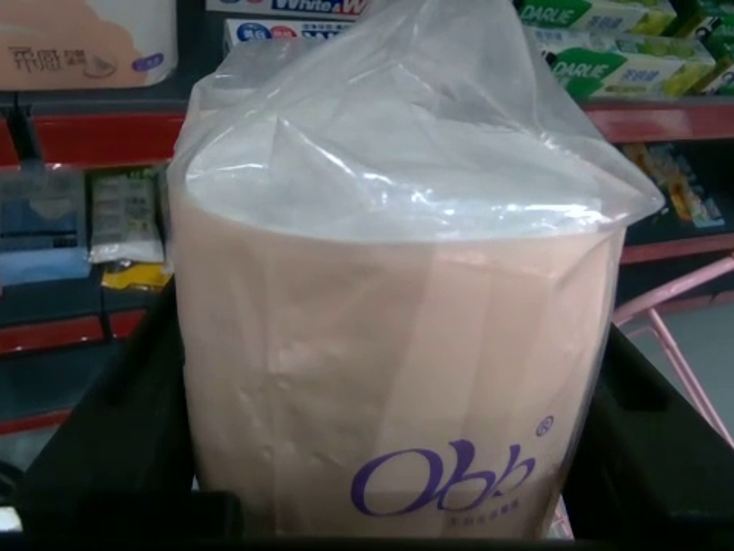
Could you tell me how far apart the spot at <695, 29> and the spot at <74, 250> really are? Roughly is fine.
838 millimetres
Could you tell me how far apart the spot at <721, 175> and the spot at <597, 54> really are? Roughly is fine.
918 millimetres
Could you tell me how far apart the spot at <173, 25> and the spot at <707, 242> really are? Roughly is fine.
1165 millimetres
ok so the spot at <597, 54> and the spot at <721, 175>, which one is further away from the camera in this shot
the spot at <721, 175>
Which of these is closer to the viewer: the spot at <118, 300> or the spot at <173, 25>?
the spot at <173, 25>
farther from camera: the spot at <74, 250> or the spot at <707, 242>?
the spot at <707, 242>
